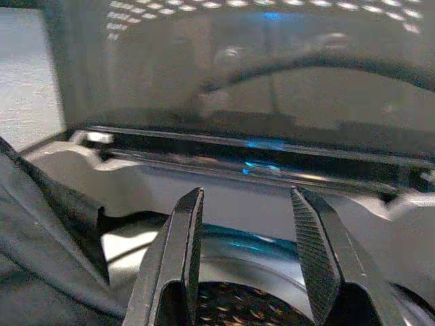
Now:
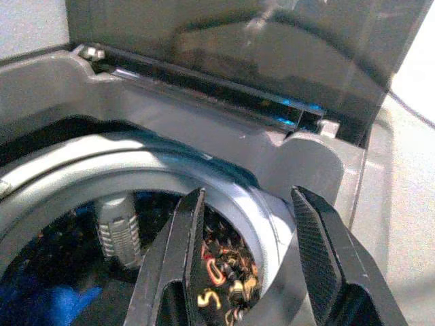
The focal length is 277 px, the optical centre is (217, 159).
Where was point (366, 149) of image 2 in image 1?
out of view
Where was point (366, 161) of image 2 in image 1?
out of view
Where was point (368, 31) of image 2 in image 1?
out of view
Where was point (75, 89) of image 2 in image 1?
[78, 184]
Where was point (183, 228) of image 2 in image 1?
on the gripper
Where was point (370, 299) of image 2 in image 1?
on the gripper
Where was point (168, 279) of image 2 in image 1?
on the gripper
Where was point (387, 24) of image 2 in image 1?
out of view
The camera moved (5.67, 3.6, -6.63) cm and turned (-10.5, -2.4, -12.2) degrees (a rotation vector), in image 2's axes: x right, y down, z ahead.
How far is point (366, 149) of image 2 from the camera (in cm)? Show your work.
Same point in image 1: out of view, so can't triangulate
Depth ≈ 22.5 cm
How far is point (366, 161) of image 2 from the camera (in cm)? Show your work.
Same point in image 1: out of view, so can't triangulate
Depth ≈ 20.7 cm
